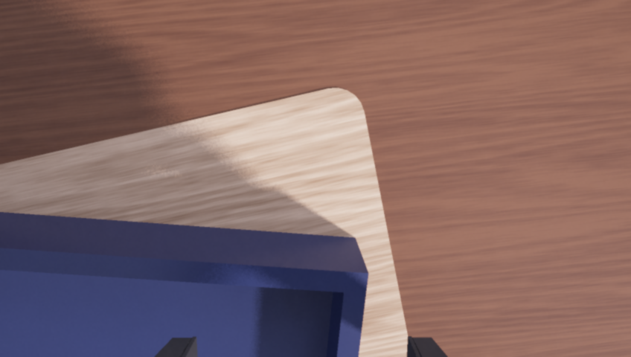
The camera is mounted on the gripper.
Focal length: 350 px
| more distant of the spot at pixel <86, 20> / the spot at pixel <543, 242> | The spot at pixel <543, 242>. |
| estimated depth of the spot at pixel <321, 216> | 15.2 cm. |
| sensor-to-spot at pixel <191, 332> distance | 15.9 cm. |
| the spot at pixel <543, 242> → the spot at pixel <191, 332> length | 16.5 cm. |
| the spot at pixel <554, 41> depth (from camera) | 14.1 cm. |
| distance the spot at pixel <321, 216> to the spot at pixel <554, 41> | 11.9 cm. |
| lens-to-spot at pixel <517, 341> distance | 16.8 cm. |
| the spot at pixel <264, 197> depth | 15.0 cm. |
